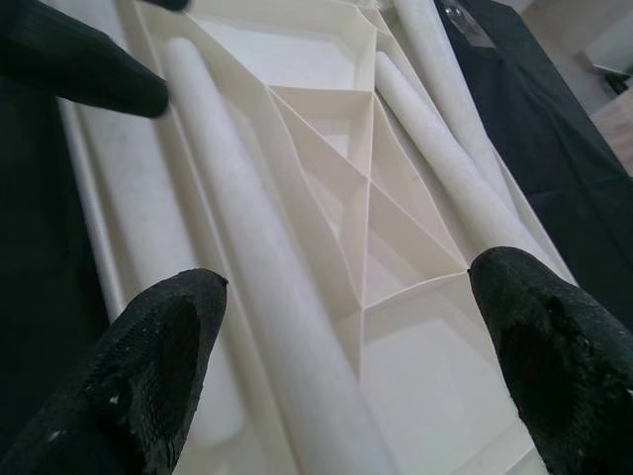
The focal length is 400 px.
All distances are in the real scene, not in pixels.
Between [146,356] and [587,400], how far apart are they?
69 mm

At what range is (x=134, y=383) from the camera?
60 millimetres

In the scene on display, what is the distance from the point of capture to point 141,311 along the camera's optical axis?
0.236 ft

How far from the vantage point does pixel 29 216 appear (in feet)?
0.662

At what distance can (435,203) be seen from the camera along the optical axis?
0.321m

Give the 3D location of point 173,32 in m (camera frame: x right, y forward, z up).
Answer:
(-0.097, 0.268, 0.135)

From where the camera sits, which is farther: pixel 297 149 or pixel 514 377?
pixel 297 149

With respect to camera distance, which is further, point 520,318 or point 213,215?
point 213,215

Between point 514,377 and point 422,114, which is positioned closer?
point 514,377

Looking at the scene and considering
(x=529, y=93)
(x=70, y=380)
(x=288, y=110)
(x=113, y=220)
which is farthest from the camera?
(x=529, y=93)

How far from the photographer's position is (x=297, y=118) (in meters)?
0.271

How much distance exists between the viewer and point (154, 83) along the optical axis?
0.144 m

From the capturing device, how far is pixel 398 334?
25.6 cm

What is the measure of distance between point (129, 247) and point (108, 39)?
0.089 m

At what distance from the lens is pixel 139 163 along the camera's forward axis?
7.76 inches

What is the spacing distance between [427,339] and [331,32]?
11.61 inches

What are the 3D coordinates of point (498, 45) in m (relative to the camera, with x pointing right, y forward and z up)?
(0.268, 0.589, 0.278)

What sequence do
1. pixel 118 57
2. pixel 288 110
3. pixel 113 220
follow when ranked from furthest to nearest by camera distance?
pixel 288 110 → pixel 113 220 → pixel 118 57

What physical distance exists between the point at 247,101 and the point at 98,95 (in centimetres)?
14.8

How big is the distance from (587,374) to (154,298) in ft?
0.244

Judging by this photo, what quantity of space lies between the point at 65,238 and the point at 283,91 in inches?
6.54

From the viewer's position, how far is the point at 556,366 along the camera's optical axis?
0.067m

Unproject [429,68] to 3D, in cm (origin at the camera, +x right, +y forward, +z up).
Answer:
(10.8, 38.3, 15.8)
